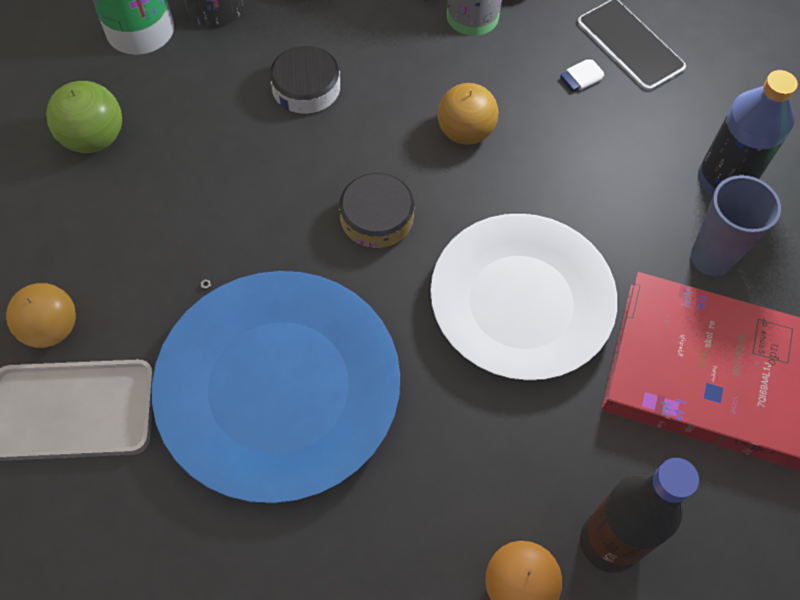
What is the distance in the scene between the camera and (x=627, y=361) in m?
0.932

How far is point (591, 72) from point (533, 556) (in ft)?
2.038

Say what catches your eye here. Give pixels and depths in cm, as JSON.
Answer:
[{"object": "plug", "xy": [582, 75], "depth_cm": 112.8}, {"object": "can", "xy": [305, 79], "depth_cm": 109.0}]

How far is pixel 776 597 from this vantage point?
85.8cm

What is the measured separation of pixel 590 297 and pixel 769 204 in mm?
208

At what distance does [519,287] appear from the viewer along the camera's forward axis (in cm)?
100.0

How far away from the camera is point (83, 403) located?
0.934 m

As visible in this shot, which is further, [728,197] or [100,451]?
[728,197]

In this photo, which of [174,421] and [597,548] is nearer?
[597,548]

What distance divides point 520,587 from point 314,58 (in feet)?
2.194

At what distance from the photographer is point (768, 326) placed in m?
0.952

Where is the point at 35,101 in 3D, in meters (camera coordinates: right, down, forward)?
(-0.453, -0.247, 1.114)

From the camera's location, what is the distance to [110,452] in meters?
0.903

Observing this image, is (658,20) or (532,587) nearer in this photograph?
(532,587)

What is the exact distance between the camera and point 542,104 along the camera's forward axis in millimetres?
1122

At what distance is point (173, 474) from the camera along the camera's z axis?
0.904 metres

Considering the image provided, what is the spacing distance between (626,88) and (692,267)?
262 mm

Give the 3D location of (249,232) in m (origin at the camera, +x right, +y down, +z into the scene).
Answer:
(-0.174, -0.078, 1.033)
